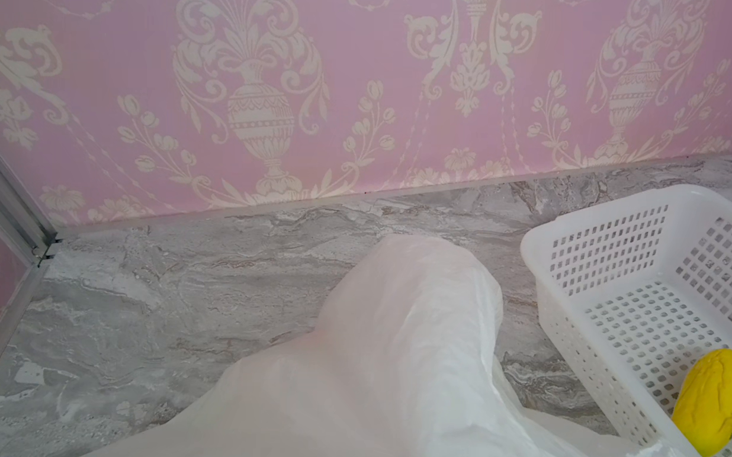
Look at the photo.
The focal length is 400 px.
> How far off is the point at (630, 84) from whoever took this picture? (in centimetres) Number only.
57.9
> Which is nearer to the camera, would you say: the point at (628, 259) or the point at (129, 87)?
point at (628, 259)
> At what distance from the camera does the point at (552, 387) appear? (in centimetres) Number only.
36.6
> Less than 50 cm between the lens and the point at (649, 417)?
yes
> What's the distance to the point at (658, 303) from the camera position? (in centimetres) Number only.
41.8
> I'd like the distance from the camera to the point at (581, 266). (in centimetres) Number only.
41.5
